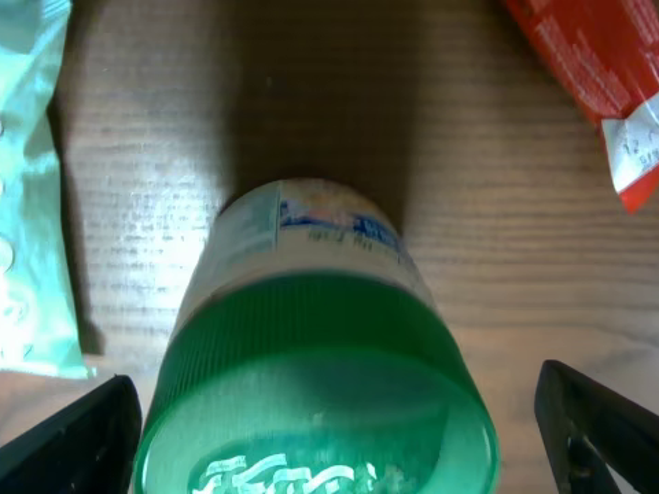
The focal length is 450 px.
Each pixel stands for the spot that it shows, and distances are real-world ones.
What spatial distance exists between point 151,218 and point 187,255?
0.017 m

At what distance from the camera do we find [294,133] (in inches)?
5.30

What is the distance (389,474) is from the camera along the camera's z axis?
0.076 meters

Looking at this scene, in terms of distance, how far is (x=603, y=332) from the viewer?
17.9cm

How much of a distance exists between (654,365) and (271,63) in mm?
197

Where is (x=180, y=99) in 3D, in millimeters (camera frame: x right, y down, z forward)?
(-43, -42, 127)

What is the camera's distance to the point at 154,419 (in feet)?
0.226

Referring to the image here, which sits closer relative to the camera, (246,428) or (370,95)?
(246,428)

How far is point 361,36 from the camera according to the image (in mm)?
124

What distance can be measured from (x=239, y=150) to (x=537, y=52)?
0.089 meters

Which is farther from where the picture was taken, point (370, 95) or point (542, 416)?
point (370, 95)

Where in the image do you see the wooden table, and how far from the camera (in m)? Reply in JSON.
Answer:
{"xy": [168, 233], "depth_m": 0.145}

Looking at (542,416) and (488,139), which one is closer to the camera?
(542,416)

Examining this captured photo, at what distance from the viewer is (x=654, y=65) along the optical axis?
0.386ft

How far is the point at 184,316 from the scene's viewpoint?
9.2cm

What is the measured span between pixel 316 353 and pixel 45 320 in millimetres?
109

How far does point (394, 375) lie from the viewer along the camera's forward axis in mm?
69

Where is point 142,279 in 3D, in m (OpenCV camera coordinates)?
(-0.064, 0.011, 0.151)
